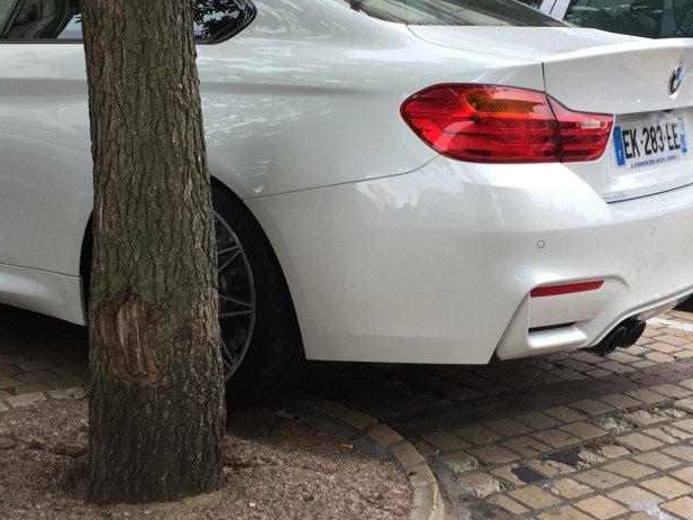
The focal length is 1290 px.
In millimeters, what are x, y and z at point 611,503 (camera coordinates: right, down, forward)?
(787, 726, 3876)

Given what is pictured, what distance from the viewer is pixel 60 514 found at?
3.40 m

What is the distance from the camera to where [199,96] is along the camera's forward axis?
3.36 m

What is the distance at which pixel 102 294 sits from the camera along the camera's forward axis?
340cm

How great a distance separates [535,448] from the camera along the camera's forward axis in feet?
14.1

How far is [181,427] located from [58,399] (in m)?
1.08

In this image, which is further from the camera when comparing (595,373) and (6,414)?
(595,373)

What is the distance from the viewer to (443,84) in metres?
3.73

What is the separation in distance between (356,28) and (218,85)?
0.48 m

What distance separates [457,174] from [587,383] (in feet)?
5.30

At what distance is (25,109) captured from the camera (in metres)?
4.44

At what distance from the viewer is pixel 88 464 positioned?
139 inches

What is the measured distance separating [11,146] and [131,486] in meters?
1.54

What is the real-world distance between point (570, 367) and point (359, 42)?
1.86 m

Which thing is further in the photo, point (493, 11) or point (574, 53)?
point (493, 11)

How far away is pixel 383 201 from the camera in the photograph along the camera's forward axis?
3.75 m

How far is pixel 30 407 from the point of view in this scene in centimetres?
427

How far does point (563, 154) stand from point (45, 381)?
2.13 m

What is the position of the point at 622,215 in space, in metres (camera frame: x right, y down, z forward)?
(0.83, -0.13, 3.93)

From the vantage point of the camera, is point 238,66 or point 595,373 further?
point 595,373

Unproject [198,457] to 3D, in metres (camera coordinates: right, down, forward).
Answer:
(-0.40, 0.54, 3.50)

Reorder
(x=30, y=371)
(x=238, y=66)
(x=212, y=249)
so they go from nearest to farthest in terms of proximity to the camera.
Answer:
(x=212, y=249) → (x=238, y=66) → (x=30, y=371)

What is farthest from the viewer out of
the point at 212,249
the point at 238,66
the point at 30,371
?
the point at 30,371
